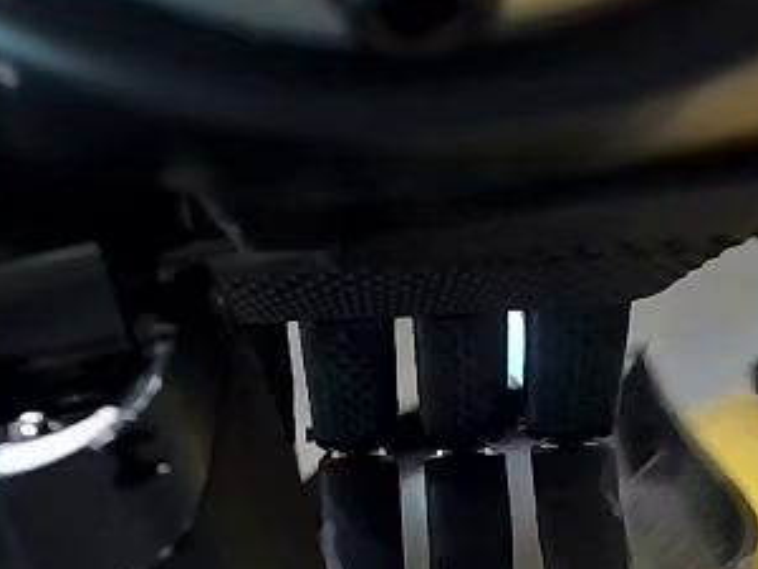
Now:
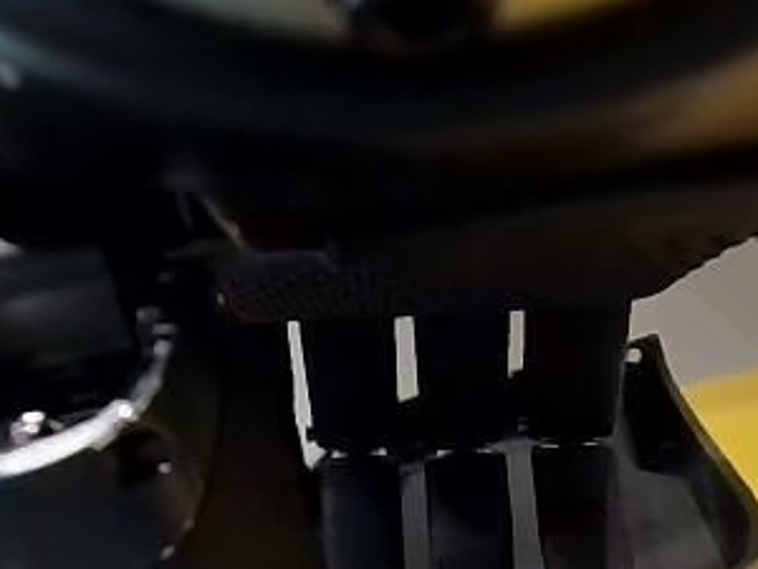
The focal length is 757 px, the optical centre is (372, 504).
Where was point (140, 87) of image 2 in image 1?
on the gripper
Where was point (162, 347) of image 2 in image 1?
on the gripper
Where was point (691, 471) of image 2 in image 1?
on the gripper
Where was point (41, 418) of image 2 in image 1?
on the gripper
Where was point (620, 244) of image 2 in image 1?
on the gripper
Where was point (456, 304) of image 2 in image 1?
on the gripper
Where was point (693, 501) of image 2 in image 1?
on the gripper
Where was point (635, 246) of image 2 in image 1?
on the gripper
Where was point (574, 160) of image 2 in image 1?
on the gripper
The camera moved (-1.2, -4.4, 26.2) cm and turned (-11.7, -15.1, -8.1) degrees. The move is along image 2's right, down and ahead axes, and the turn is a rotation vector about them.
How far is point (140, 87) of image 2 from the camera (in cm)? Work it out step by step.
In image 1: it moves with the camera, so can't triangulate
Depth by eye ≈ 4.9 cm
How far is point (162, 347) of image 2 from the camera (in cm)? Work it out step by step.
In image 1: it moves with the camera, so can't triangulate
Depth by eye ≈ 5.7 cm
